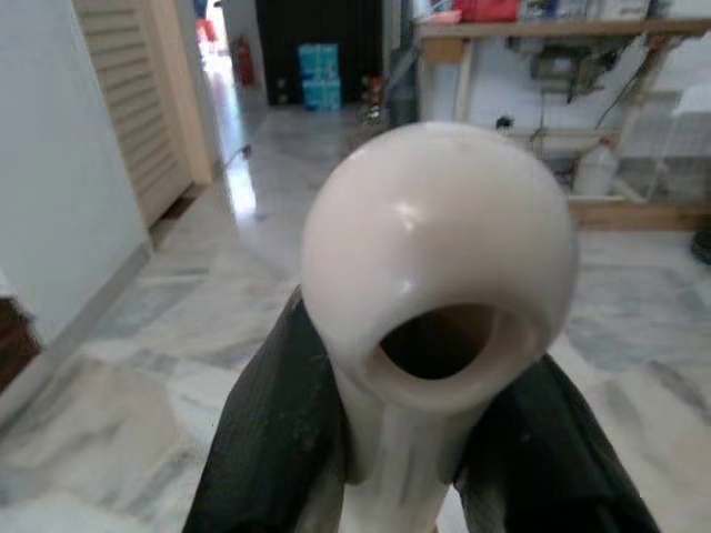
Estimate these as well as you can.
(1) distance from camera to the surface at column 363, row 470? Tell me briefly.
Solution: About 3.0 inches from the camera.
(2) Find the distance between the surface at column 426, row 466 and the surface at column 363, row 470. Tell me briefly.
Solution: Looks like 0.4 inches.
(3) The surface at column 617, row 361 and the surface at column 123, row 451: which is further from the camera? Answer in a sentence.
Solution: I'd go with the surface at column 617, row 361.
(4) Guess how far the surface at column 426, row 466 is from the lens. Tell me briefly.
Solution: Depth: 2.8 inches.
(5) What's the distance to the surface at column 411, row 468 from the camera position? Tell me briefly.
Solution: 2.8 inches.
